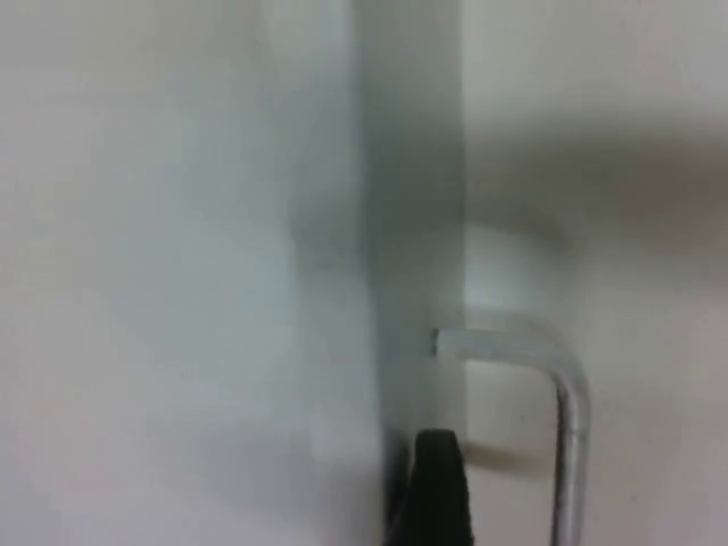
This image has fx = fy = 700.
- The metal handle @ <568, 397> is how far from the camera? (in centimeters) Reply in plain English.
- From the lens, the metal handle @ <568, 397> is about 15.7 cm away.
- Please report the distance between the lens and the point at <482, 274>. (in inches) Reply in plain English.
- In camera coordinates, the point at <482, 274> has a depth of 6.3 in.
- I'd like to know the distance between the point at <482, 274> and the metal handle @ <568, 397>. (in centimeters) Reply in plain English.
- The 3D distance between the point at <482, 274> and the metal handle @ <568, 397> comes to 3.3 cm.
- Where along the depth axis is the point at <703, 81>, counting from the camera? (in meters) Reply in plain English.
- Relative to the camera, the point at <703, 81> sits at a depth of 0.128 m.
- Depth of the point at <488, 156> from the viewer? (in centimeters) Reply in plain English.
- The point at <488, 156> has a depth from the camera of 15.0 cm.
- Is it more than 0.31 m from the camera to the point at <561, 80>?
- no
